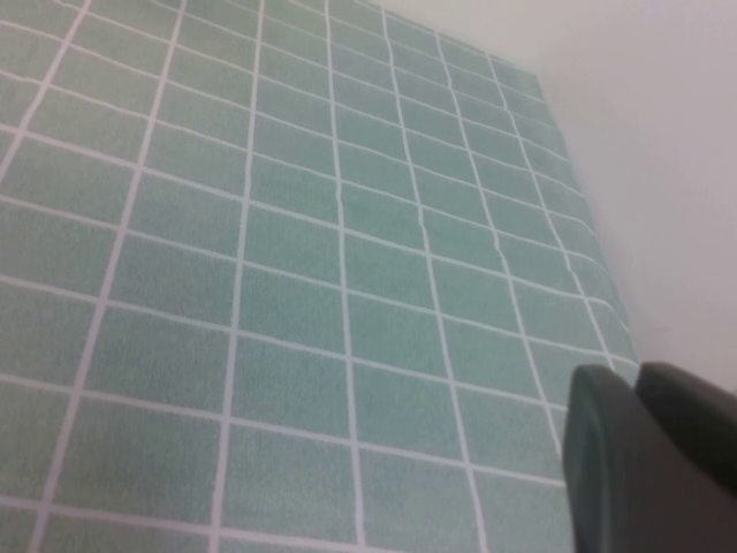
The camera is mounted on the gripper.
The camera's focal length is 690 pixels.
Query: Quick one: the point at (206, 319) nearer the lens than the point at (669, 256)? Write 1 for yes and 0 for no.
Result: 1
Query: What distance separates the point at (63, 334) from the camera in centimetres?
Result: 23.0 cm
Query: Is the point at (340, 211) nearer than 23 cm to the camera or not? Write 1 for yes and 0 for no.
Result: 0
